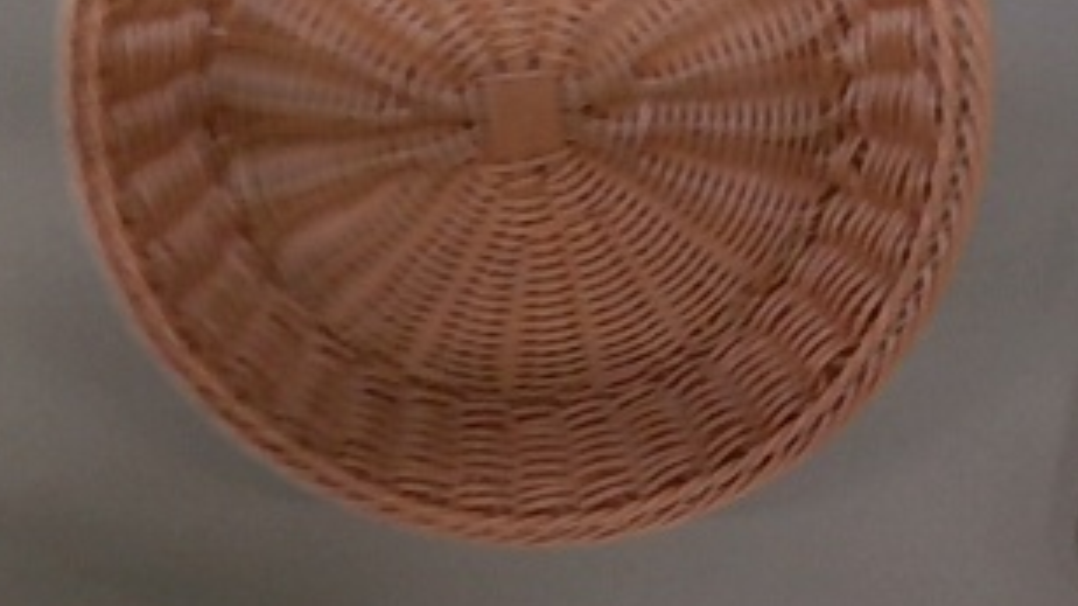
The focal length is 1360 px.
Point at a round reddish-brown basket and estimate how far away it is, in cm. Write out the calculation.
Location: (533, 5)
Endpoints: (68, 75), (988, 75)
Span in pixels = 988 - 68 = 920 px
Actual span ≈ 28.6 cm
Distance = focal length · actual span / span in pixels = 1360 · 28.6 / 920 = 42.3 cm
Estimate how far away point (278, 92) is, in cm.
46.6
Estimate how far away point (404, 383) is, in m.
0.51
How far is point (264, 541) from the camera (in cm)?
55.5
